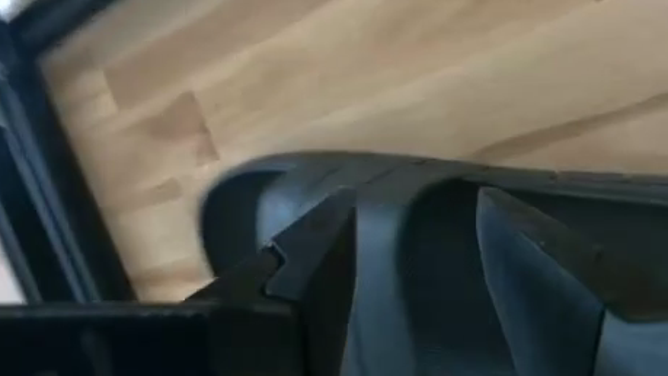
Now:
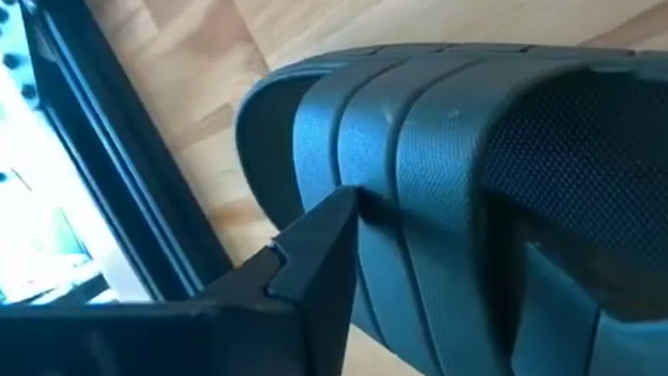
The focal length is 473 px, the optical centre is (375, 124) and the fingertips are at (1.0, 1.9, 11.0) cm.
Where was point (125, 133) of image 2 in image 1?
[61, 196]
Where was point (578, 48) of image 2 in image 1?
[456, 163]
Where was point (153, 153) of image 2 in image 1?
[84, 217]
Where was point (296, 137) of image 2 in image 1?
[262, 217]
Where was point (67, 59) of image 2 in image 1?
[17, 125]
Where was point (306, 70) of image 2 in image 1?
[271, 166]
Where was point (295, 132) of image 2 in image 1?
[262, 213]
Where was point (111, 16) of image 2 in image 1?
[69, 94]
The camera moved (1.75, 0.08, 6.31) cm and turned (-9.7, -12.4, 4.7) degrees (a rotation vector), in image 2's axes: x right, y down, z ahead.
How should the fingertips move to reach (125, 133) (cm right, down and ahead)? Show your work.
Match in image 1: (61, 196)
Lens distortion: small
Without the rotation = (61, 196) rotated by (9.7, 12.4, -4.7) degrees = (198, 130)
Parallax in x = 198 - 125 = 73 px
Pixels from centre = 198 - 375 = -177 px
Depth = (focal length × move right - pixels from centre × move ahead) / parallax = (473 × 1.75 - (-177) × 6.31) / 73 = (827.75 - (-1116.87)) / 73 = 1944.62 / 73 = 26.6 cm
Right of the camera = (x - centre x) × depth / focal length = (125 - 375) × 26.6 / 473 = -14.1 cm
Down from the camera = (y - centre y) × depth / focal length = (133 - 124) × 26.6 / 473 = 0.5 cm
Offset = (right, down, depth) - fingertips = (-14.1, 0.5, 26.6) - (1.0, 1.9, 11.0) = (-15.1, -1.4, 15.6) cm
Between the fingers? no
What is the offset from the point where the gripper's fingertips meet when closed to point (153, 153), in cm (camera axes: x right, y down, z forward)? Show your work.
Match in image 1: (84, 217)
Lens distortion: small
Without the rotation = (84, 217) rotated by (9.7, 12.4, -4.7) degrees = (219, 147)
Parallax in x = 219 - 153 = 66 px
Pixels from centre = 219 - 375 = -156 px
Depth = (focal length × move right - pixels from centre × move ahead) / parallax = (473 × 1.75 - (-156) × 6.31) / 66 = (827.75 - (-984.36)) / 66 = 1812.11 / 66 = 27.5 cm
Right of the camera = (x - centre x) × depth / focal length = (153 - 375) × 27.5 / 473 = -12.9 cm
Down from the camera = (y - centre y) × depth / focal length = (153 - 124) × 27.5 / 473 = 1.7 cm
Offset = (right, down, depth) - fingertips = (-12.9, 1.7, 27.5) - (1.0, 1.9, 11.0) = (-13.9, -0.2, 16.5) cm
Between the fingers? no
